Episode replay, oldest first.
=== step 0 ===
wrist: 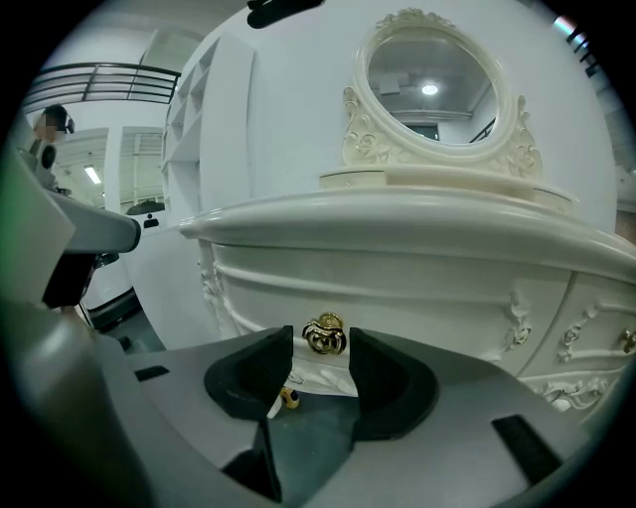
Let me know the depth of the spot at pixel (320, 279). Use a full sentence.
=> The scene depth at the spot at pixel (320, 279) is 10.3 centimeters.
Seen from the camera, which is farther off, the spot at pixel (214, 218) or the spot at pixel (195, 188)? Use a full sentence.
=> Of the spot at pixel (214, 218) and the spot at pixel (195, 188), the camera is farther from the spot at pixel (195, 188).
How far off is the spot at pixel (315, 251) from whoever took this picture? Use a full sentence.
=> The scene depth at the spot at pixel (315, 251) is 10.0 centimeters.
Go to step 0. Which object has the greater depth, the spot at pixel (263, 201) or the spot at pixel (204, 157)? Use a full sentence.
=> Comparing the spot at pixel (204, 157) and the spot at pixel (263, 201), the more distant object is the spot at pixel (204, 157).
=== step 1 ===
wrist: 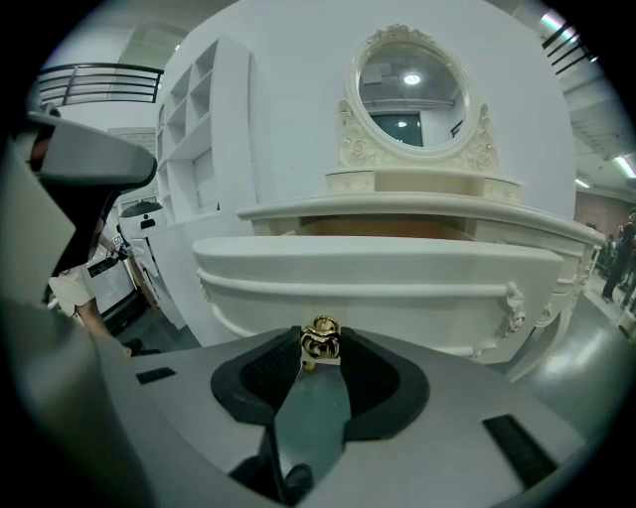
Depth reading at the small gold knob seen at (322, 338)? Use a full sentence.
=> In this image, the depth of the small gold knob seen at (322, 338) is roughly 9.7 centimeters.
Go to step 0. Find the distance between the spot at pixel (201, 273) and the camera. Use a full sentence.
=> The spot at pixel (201, 273) is at a depth of 23.0 centimeters.
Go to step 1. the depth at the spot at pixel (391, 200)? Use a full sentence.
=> In camera coordinates, the spot at pixel (391, 200) has a depth of 19.9 centimeters.
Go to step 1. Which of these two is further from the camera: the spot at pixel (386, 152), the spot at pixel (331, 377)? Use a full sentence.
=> Of the spot at pixel (386, 152) and the spot at pixel (331, 377), the one farther from the camera is the spot at pixel (331, 377).
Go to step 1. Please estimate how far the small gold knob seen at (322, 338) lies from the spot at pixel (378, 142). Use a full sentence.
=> Measured point to point, the small gold knob seen at (322, 338) and the spot at pixel (378, 142) are 65.9 centimeters apart.
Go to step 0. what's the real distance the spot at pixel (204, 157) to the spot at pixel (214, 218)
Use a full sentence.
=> Between the spot at pixel (204, 157) and the spot at pixel (214, 218), the distance is 61.5 centimeters.
